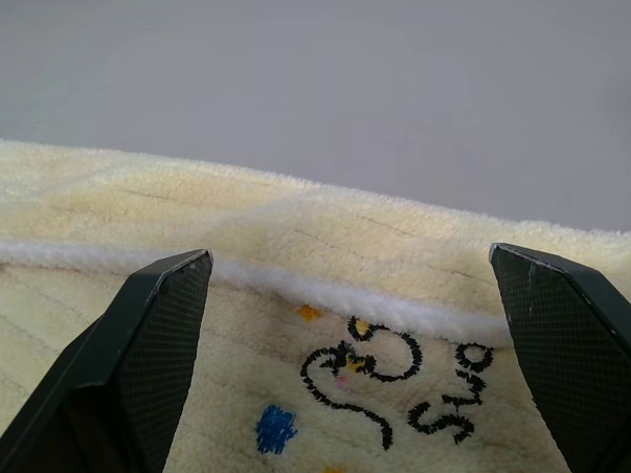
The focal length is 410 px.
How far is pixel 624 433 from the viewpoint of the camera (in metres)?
0.06

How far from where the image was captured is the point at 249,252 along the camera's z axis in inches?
5.04

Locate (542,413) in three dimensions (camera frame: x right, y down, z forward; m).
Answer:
(0.044, 0.035, 0.080)

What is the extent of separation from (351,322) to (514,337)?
0.135ft

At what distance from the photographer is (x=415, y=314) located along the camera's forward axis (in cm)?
11.0

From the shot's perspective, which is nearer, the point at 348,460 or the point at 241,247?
the point at 348,460

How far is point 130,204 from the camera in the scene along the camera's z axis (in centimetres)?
14.7

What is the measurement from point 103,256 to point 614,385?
13.5 centimetres

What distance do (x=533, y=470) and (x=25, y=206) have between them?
0.582 ft

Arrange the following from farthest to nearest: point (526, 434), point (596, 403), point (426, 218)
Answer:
point (426, 218) > point (526, 434) > point (596, 403)

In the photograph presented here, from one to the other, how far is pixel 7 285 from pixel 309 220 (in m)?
0.10

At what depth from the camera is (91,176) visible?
6.13 inches

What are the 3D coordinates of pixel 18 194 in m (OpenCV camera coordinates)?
(-0.116, -0.017, 0.159)

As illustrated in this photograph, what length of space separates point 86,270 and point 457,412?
118 mm

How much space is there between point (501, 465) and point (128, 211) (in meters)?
0.13

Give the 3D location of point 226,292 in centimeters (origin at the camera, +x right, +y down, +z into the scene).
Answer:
(-2.7, 1.7, 12.5)

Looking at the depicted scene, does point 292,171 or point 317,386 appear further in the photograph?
point 292,171

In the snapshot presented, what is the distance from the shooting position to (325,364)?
10.8 cm

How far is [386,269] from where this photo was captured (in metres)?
0.12

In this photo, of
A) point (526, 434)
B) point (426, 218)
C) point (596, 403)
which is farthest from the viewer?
point (426, 218)

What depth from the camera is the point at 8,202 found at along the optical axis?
155mm

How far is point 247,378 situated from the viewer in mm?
107
